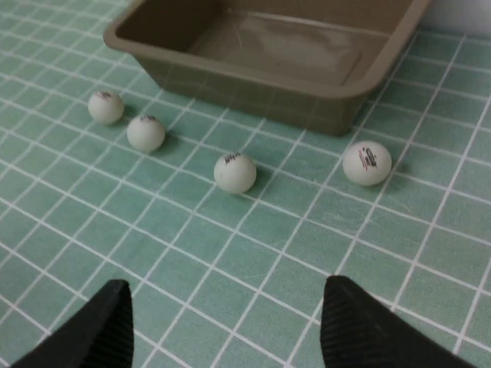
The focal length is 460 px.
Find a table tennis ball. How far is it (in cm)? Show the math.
Pixel: (367, 157)
Endpoints: (367, 141), (367, 185)
Size in pixels = 185 - 141 = 44 px
Actual size ≈ 3.8 cm
Depth = focal length * actual size / size in pixels = 460 * 3.8 / 44 = 39.7 cm
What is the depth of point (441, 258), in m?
0.362
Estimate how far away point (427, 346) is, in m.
0.082
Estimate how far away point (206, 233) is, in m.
0.424
